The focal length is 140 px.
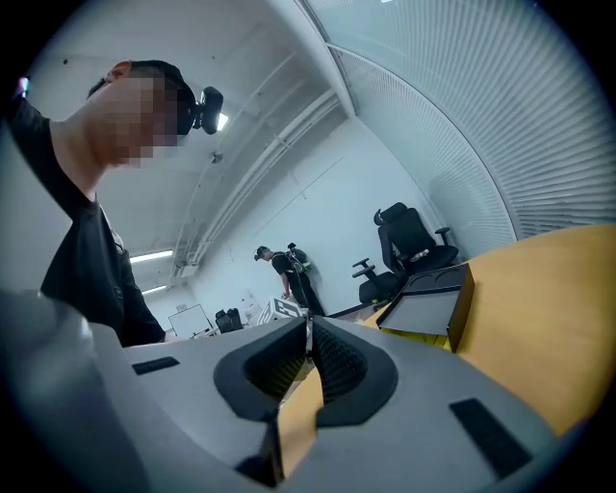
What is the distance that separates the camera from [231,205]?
2.481 meters

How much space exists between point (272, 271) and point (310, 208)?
1.425 m

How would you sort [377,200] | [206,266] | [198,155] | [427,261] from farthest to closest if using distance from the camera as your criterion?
[206,266], [198,155], [377,200], [427,261]

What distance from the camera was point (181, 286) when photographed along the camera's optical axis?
444.8cm

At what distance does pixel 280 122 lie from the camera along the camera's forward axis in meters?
2.036

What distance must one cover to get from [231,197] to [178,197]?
1.519m

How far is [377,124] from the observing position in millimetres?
1196

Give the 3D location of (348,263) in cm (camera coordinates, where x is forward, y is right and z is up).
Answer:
(210.3, 58.9, -26.9)

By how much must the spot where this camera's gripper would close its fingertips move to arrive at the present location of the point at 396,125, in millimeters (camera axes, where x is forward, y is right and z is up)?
(812, 744, 1067)

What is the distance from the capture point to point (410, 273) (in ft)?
4.579

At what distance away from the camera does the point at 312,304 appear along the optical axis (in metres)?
2.198

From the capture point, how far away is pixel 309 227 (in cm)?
231.9

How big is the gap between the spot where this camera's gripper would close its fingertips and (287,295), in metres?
2.227

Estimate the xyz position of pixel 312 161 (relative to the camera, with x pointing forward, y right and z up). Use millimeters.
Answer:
(2144, 52, 1345)

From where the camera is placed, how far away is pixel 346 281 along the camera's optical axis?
216.2 centimetres

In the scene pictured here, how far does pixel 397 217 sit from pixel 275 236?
6.571ft

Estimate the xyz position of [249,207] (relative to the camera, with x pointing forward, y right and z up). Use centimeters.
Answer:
(289.6, -125.0, 79.6)

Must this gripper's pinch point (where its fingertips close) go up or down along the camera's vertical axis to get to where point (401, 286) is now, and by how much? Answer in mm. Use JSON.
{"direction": "down", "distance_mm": 361}

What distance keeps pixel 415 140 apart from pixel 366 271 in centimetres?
120.3

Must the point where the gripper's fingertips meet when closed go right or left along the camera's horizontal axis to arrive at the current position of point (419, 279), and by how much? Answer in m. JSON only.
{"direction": "right", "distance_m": 0.372}

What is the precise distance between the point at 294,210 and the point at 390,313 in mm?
2238

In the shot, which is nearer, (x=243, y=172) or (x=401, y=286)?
(x=401, y=286)

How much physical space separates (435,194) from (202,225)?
14.940 feet

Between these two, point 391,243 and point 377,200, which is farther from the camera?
point 377,200

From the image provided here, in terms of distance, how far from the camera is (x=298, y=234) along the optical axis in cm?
242.5

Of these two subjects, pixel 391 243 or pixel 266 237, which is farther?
pixel 266 237

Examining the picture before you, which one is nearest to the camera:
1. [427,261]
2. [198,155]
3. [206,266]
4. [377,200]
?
[427,261]
